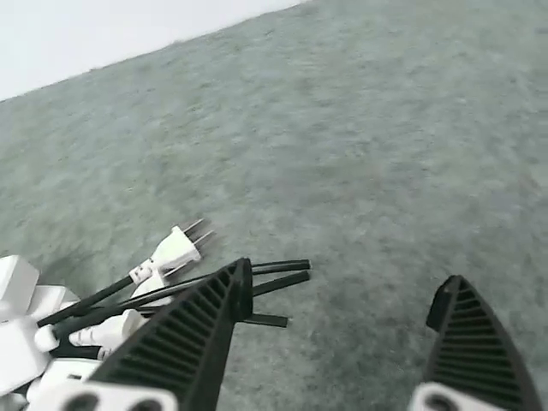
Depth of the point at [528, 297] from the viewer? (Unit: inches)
I'd say 7.0 in.
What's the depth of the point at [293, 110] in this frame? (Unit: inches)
It's about 11.5 in away.
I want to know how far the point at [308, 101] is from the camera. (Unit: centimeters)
29.3 cm or so.
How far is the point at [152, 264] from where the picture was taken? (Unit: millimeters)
Somewhere near 222 mm.
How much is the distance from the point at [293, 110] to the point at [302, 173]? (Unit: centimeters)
Just about 6.5 cm.
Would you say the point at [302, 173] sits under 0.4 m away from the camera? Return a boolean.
True
